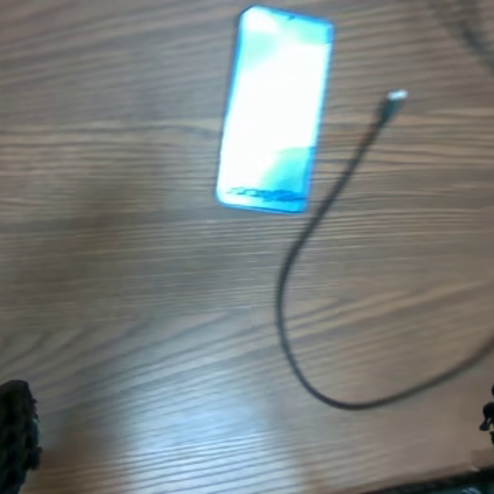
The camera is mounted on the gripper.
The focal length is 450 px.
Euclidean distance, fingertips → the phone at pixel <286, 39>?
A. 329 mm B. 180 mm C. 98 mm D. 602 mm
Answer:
A
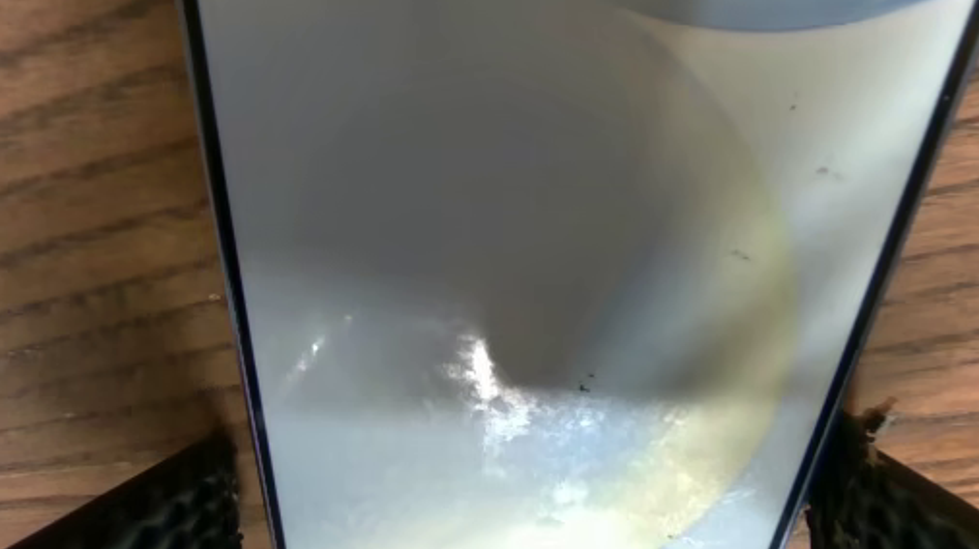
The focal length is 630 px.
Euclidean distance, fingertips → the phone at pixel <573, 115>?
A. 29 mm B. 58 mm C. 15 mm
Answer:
B
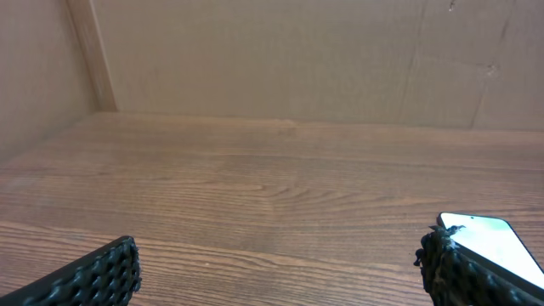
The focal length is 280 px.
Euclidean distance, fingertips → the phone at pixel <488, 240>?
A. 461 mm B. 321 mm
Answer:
B
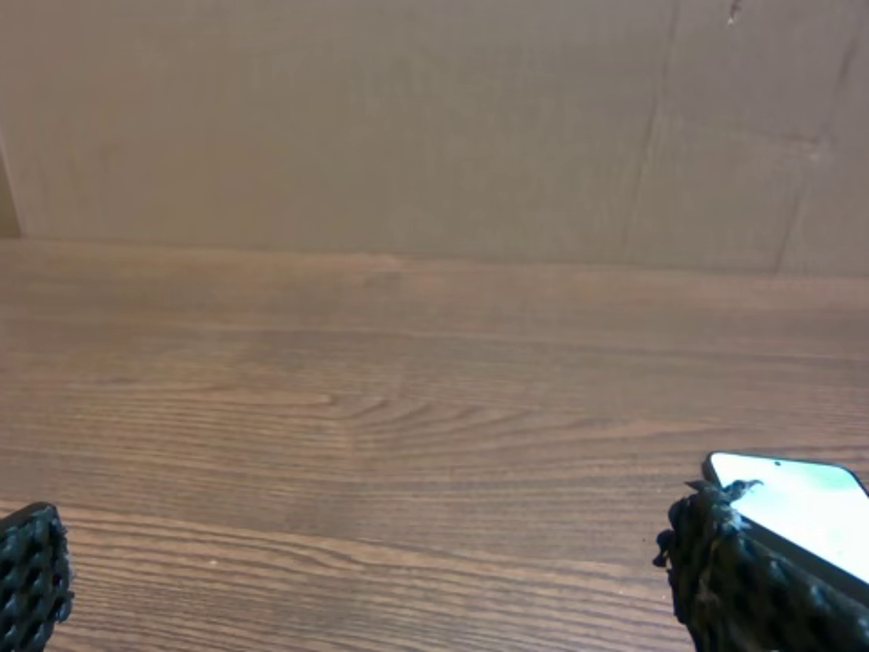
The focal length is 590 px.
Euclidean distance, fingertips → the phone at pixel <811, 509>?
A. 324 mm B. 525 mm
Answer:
A
